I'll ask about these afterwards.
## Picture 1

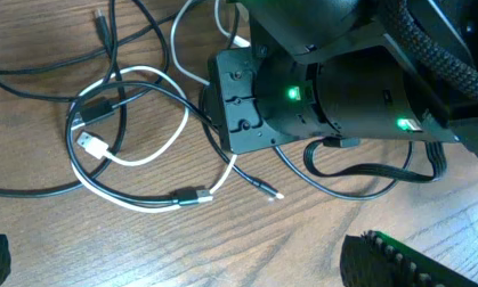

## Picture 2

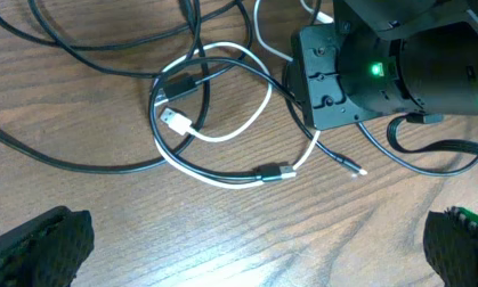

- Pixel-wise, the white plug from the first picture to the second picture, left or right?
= right
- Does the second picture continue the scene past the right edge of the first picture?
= no
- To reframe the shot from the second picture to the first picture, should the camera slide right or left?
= right
